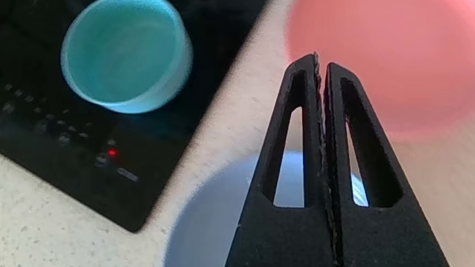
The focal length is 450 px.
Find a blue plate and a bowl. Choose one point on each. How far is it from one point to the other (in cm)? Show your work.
Blue plate: at (202, 246), depth ≈ 39.6 cm
Bowl: at (127, 52), depth ≈ 46.4 cm
Offset in the image plane ≈ 19.9 cm
Depth offset = 46.4 − 39.6 = 6.8 cm
Distance = √(offset in the image plane² + depth offset²) = √(19.9² + 6.8²) = 21.0 cm
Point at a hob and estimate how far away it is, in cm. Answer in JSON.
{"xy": [37, 128], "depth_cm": 46.3}
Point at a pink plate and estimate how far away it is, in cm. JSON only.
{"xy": [396, 31], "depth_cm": 44.5}
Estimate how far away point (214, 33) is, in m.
0.471
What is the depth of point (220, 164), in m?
0.428
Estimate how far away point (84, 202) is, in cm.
43.3
